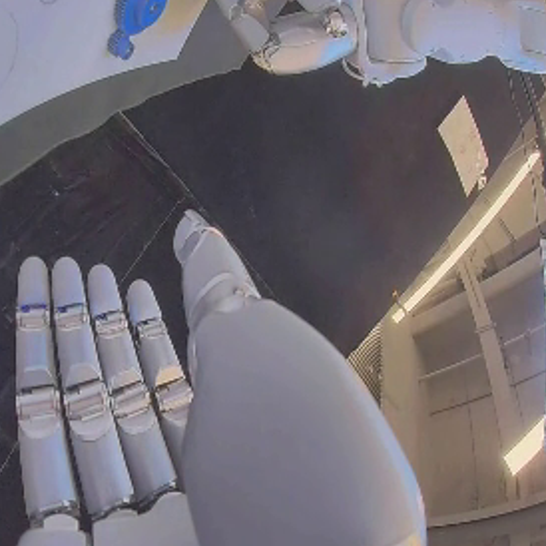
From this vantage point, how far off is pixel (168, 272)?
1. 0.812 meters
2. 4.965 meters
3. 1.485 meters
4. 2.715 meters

1

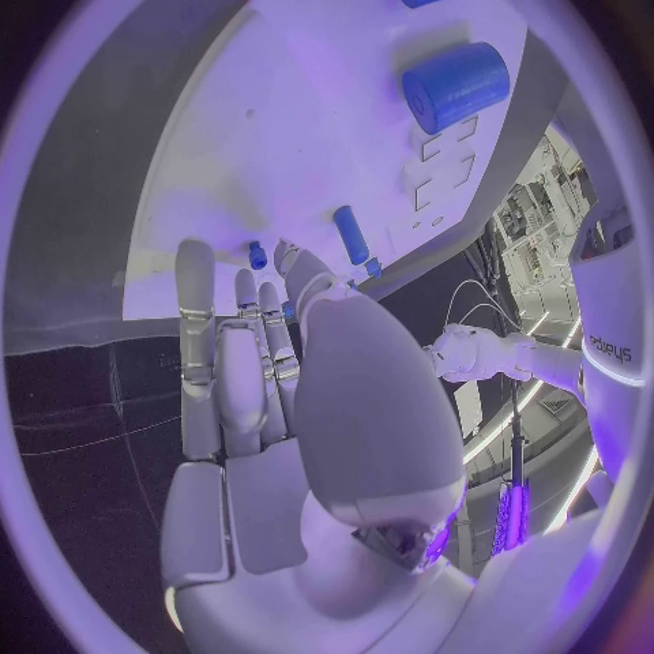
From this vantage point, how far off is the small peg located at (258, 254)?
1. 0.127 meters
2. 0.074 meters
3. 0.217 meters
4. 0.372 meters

1

